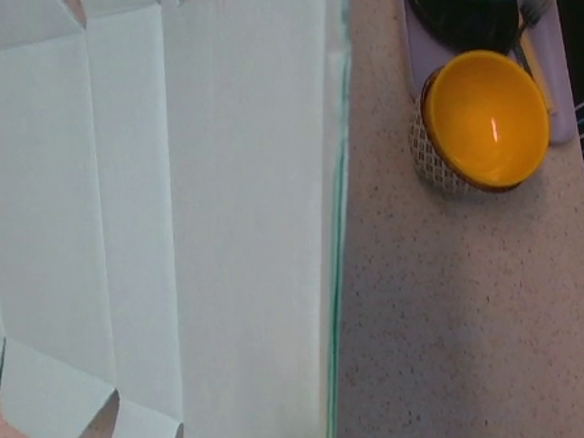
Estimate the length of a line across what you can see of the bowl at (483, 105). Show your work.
Physical size ≈ 11.2 cm
Edge pixels: (438, 70), (536, 168)
Size in pixels = √((536 - 438)² + (168 - 70)²) = 139 px
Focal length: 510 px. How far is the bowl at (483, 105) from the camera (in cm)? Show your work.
Distance from the camera = focal length · physical size / size in pixels = 510 · 11.2 / 139 = 41.1 cm
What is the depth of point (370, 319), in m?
0.407
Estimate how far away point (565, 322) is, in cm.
50.2
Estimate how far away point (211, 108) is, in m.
0.144
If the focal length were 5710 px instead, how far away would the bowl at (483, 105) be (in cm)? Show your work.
Distance from the camera = focal length · physical size / size in pixels = 5710 · 11.2 / 139 = 460.1 cm
